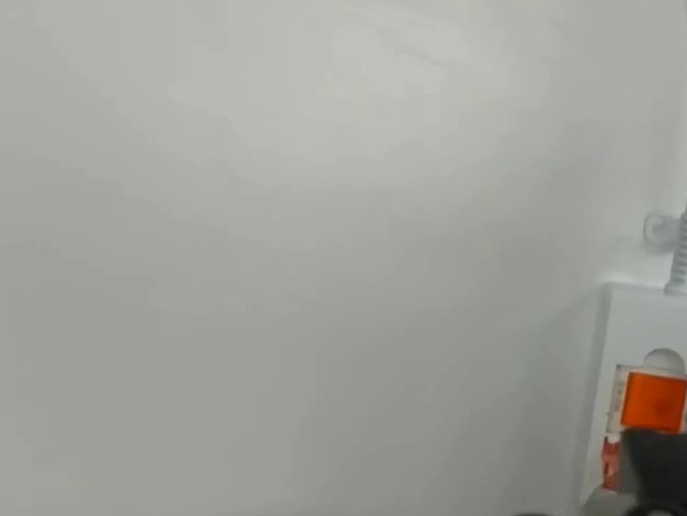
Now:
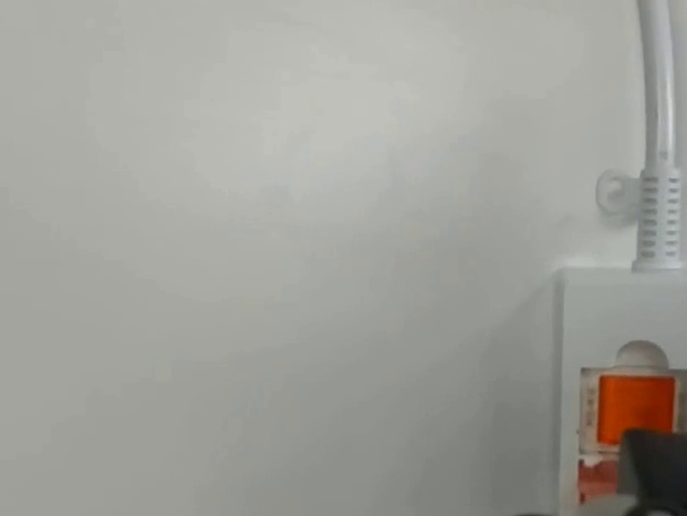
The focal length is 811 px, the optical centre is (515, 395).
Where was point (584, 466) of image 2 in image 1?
[608, 442]
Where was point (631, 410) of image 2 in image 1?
[650, 402]
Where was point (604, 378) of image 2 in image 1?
[633, 374]
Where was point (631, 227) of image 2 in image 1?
[667, 255]
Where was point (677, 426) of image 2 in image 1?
[685, 422]
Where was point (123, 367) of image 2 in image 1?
[234, 316]
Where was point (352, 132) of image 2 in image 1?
[450, 149]
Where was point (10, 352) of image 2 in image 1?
[141, 293]
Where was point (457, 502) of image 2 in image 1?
[495, 460]
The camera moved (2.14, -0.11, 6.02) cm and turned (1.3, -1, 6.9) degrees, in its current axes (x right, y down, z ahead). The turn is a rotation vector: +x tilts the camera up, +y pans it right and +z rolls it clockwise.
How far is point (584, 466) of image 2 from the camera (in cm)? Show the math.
Same point in image 1: (608, 442)
Lens distortion: small
Corrected for the turn = (608, 442) rotated by (-1.3, 1, -6.9) degrees = (629, 448)
Shift in x = 629 − 584 = 45 px
Pixels from centre = 629 − 515 = 114 px
Depth = (focal length × move right − pixels from centre × move ahead) / shift = (811 × 2.14 − 114 × 6.02) / 45 = (1735.54 − 686.28) / 45 = 1049.26 / 45 = 23.3 cm
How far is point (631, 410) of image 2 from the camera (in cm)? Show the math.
Same point in image 1: (650, 402)
Lens distortion: small
Corrected for the turn = (650, 402) rotated by (-1.3, 1, -6.9) degrees = (666, 403)
Shift in x = 666 − 631 = 35 px
Pixels from centre = 666 − 515 = 151 px
Depth = (focal length × move right − pixels from centre × move ahead) / shift = (811 × 2.14 − 151 × 6.02) / 35 = (1735.54 − 909.02) / 35 = 826.52 / 35 = 23.6 cm
